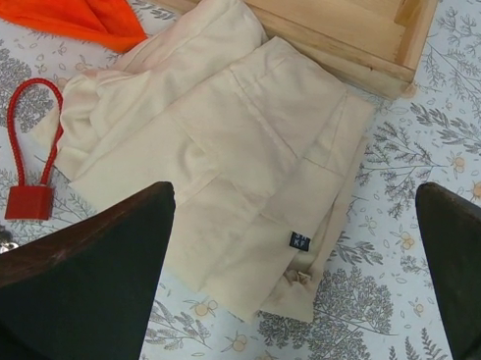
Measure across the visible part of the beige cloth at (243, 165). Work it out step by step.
True size ≈ 27.6 cm
Edges: (120, 60), (335, 243)
Size in pixels = √((335 - 120)² + (243 - 60)²) = 282 px
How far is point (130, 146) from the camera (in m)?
0.359
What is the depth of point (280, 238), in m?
0.400
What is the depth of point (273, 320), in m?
0.402
